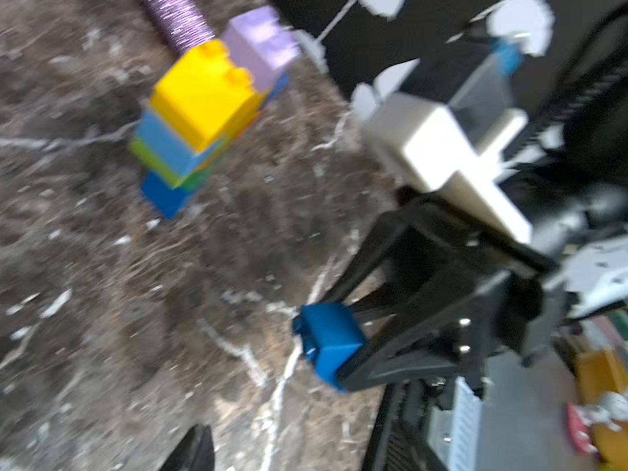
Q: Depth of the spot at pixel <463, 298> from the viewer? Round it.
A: around 6 inches
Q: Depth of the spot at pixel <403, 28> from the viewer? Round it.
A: around 24 inches
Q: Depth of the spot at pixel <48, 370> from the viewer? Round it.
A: around 7 inches
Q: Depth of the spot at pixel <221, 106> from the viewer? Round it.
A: around 6 inches
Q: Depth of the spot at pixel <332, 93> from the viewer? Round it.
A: around 24 inches
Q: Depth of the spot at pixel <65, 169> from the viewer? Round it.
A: around 9 inches
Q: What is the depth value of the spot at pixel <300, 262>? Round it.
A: around 14 inches
